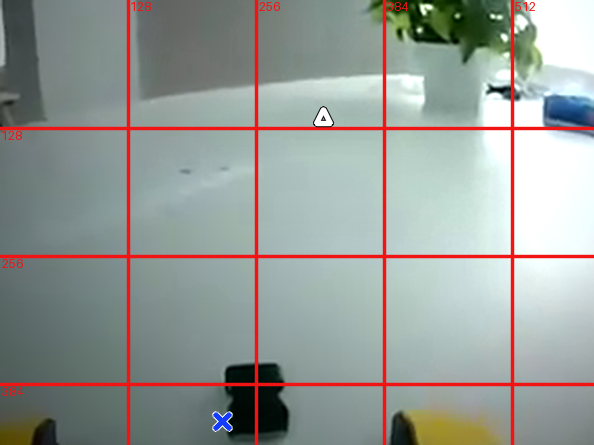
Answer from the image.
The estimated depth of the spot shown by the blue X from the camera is 13.7 cm.
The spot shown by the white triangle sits 70.7 cm from the camera.
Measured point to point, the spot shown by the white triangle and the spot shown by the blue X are 62.2 cm apart.
